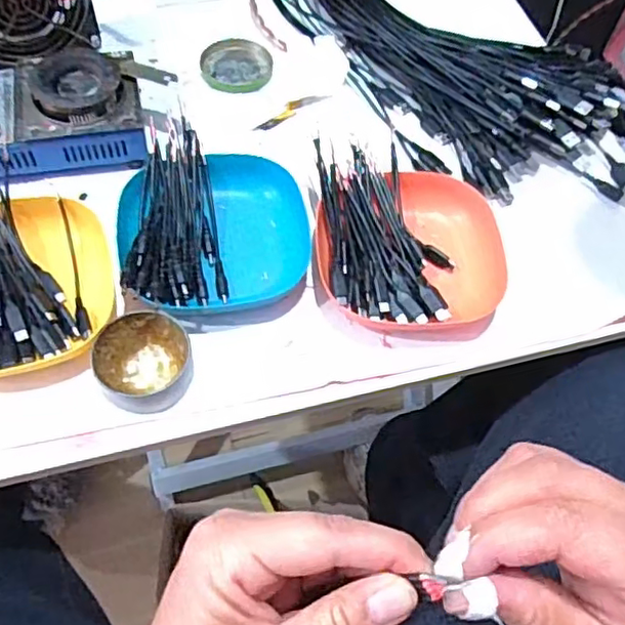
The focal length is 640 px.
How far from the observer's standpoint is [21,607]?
1.430 ft

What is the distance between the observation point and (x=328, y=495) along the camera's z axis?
0.923m

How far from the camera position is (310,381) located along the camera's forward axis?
44.5cm

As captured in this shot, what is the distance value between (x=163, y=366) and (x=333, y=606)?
25.5cm

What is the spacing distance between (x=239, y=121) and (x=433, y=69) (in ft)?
0.613

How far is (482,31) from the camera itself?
0.672 m

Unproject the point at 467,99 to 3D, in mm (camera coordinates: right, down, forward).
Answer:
(139, -191, 578)

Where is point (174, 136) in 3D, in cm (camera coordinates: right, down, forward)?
(-10.8, -13.8, 50.4)

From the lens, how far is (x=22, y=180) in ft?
1.606

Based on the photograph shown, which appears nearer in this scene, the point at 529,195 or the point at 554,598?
the point at 554,598

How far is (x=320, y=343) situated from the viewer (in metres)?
0.459

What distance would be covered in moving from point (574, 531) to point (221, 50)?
1.769 ft

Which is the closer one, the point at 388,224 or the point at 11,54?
the point at 388,224

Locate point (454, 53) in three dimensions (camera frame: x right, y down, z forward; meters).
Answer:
(0.132, -0.241, 0.600)

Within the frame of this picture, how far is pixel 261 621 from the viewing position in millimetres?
224

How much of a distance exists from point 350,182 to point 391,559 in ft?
1.058

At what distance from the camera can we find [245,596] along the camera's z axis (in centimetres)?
22.0

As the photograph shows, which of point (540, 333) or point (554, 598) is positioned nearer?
point (554, 598)

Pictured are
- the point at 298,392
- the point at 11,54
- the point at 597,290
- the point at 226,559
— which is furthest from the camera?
the point at 11,54

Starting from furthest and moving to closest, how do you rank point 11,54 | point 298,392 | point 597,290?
point 11,54 > point 597,290 > point 298,392

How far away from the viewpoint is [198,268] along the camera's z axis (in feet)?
1.552

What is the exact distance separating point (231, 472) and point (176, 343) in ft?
1.535

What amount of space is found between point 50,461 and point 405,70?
0.450 m
